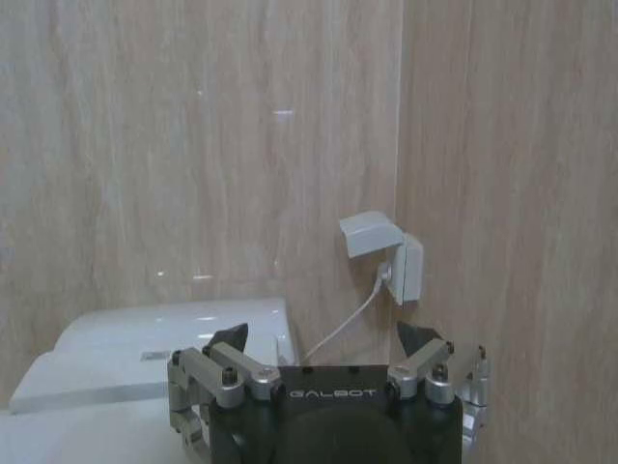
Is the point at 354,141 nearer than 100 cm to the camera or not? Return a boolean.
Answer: true
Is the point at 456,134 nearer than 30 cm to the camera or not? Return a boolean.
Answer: false
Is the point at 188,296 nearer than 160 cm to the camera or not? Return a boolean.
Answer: true
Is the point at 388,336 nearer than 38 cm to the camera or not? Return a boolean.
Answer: false
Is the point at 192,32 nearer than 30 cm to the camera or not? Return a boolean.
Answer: false
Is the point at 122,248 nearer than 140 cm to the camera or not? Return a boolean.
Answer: true
